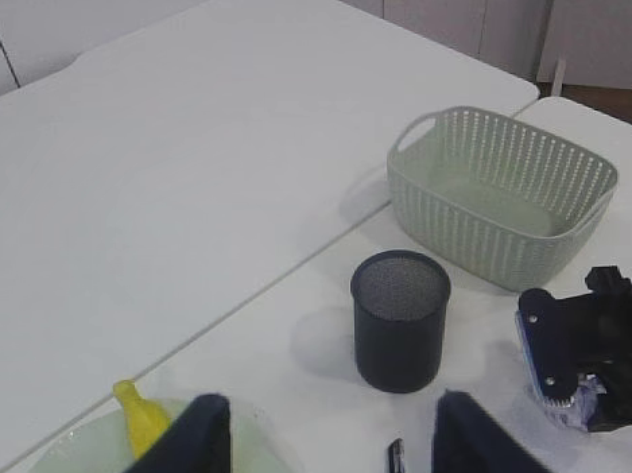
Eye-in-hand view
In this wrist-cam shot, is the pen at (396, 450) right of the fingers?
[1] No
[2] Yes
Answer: [2] Yes
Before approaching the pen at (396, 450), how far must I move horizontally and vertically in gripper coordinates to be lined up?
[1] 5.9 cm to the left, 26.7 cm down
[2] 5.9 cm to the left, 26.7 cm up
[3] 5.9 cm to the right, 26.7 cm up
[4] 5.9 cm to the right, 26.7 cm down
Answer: [4] 5.9 cm to the right, 26.7 cm down
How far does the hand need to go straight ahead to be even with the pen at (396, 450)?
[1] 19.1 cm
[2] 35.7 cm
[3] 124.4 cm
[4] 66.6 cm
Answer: [2] 35.7 cm
